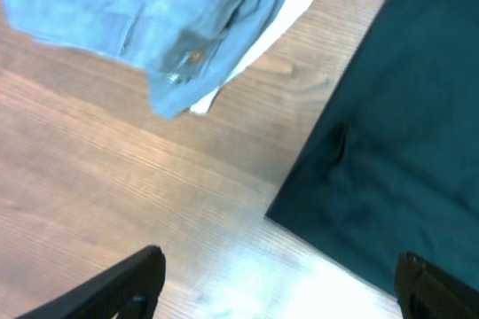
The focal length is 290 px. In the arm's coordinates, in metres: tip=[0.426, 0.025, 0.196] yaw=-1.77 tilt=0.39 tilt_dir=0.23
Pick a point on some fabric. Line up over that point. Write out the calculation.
Fabric: pixel (425, 177)
Where the gripper would land: (314, 172)
Offset right in the image: about 0.107 m
Offset up in the image: about -0.001 m
Image right, in the arm's axes = (cos(yaw), sin(yaw)) = (cos(-1.77), sin(-1.77)) = (-0.198, -0.980)
Image up, in the arm's axes = (-sin(yaw), cos(yaw)) = (0.980, -0.198)
Move = offset right * image right + offset up * image up = 0.107 * (-0.198, -0.980) + (-0.001) * (0.980, -0.198) = (-0.022, -0.105) m
Target = tip + move = (0.426, 0.025) + (-0.022, -0.105) = (0.404, -0.080) m
Distance to move = sqrt((-0.022)^2 + (-0.105)^2) = 0.107 m
Already lined up (within 0.02 m)? 0.107 >= 0.02, so no
